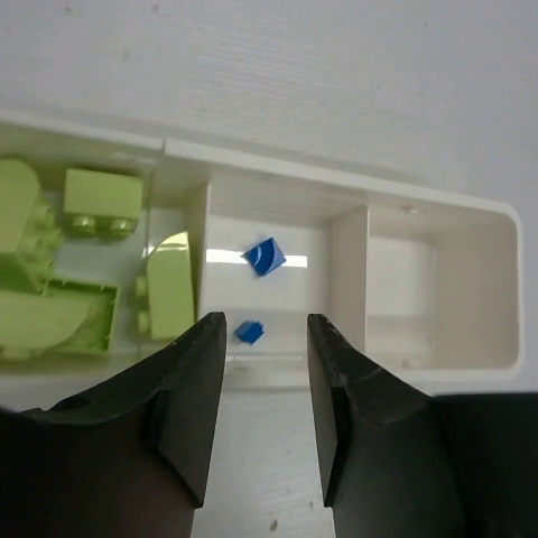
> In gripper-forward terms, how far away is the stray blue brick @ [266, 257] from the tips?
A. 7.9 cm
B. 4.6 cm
A
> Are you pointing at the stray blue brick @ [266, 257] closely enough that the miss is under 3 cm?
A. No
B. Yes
A
